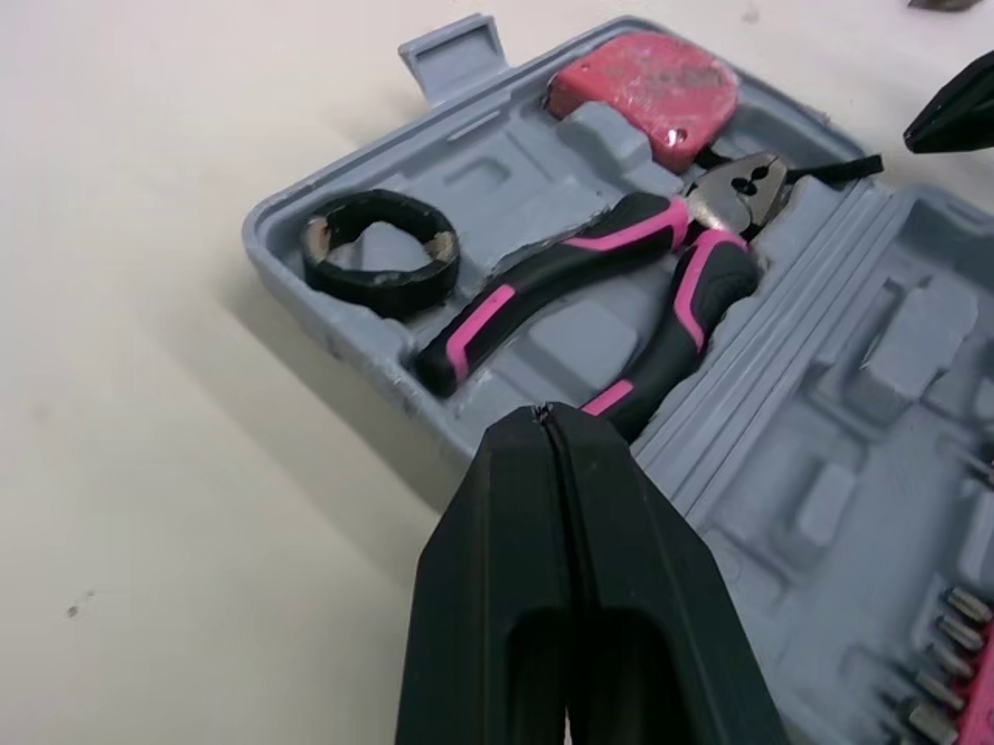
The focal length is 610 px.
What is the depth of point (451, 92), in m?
0.202
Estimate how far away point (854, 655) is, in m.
0.130
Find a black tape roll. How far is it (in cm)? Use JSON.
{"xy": [392, 294], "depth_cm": 15.6}
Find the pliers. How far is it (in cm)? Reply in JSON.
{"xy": [736, 197], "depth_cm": 20.3}
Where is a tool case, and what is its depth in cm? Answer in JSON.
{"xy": [816, 449], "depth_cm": 15.7}
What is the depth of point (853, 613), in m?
0.135
